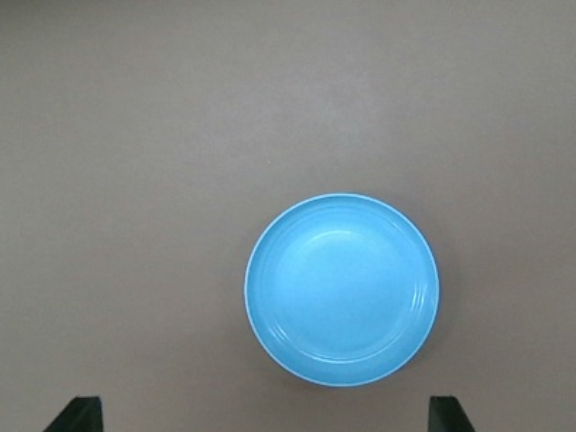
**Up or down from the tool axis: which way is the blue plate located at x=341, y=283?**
down

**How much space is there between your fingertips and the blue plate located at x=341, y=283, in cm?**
42 cm

